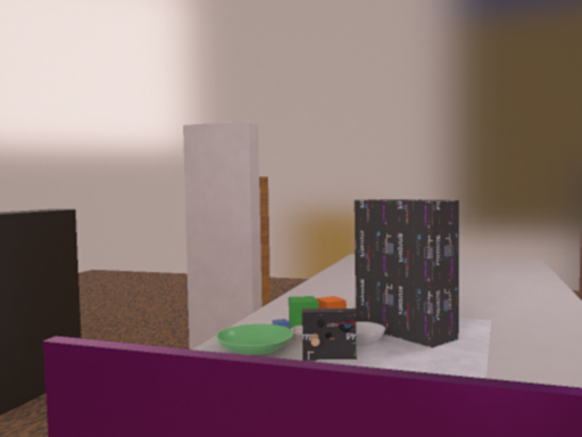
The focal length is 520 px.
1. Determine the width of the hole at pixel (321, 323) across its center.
1.4 centimetres
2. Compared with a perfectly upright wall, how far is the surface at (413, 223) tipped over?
0°
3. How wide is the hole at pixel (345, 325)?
2.2 centimetres
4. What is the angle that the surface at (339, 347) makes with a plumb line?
0°
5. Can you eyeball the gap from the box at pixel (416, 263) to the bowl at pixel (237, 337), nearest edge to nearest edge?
16.8 centimetres
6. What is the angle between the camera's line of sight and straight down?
86°
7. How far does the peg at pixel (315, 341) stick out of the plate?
2.2 centimetres
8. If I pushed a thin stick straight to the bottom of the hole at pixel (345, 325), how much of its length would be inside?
1.4 centimetres
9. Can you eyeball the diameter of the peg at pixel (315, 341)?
1.3 centimetres
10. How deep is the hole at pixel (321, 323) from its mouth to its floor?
1.0 centimetres
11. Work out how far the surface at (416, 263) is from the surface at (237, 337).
35.7 centimetres
